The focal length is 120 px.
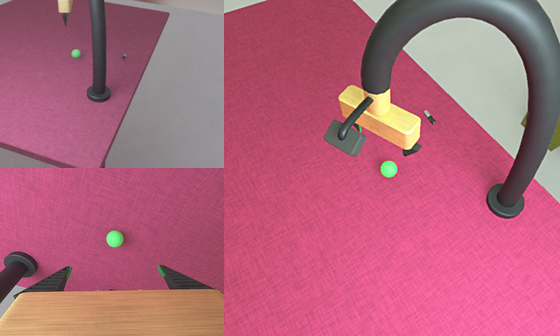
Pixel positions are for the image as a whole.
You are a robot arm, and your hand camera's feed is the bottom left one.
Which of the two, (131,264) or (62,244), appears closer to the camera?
(62,244)

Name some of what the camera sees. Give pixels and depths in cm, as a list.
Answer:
- ball [114, 238]: 28.8 cm

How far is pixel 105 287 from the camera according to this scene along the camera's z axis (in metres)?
0.43

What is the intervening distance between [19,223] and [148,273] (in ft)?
1.30

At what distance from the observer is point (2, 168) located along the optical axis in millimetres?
245

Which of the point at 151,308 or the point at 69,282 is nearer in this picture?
the point at 151,308

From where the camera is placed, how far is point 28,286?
428 millimetres

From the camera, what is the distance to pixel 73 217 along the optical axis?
0.30 m

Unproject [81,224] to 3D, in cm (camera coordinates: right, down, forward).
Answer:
(-7.7, -7.1, 30.9)

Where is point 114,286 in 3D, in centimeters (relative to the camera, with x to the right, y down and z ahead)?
(0.7, 12.4, 43.2)

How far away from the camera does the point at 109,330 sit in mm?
67

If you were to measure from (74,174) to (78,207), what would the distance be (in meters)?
0.07

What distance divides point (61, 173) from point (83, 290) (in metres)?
0.36

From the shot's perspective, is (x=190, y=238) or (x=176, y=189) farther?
(x=190, y=238)

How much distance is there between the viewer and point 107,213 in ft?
0.97

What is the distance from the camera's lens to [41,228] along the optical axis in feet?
1.03

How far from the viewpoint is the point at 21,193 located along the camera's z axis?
0.884 feet

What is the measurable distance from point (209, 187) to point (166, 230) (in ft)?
0.39
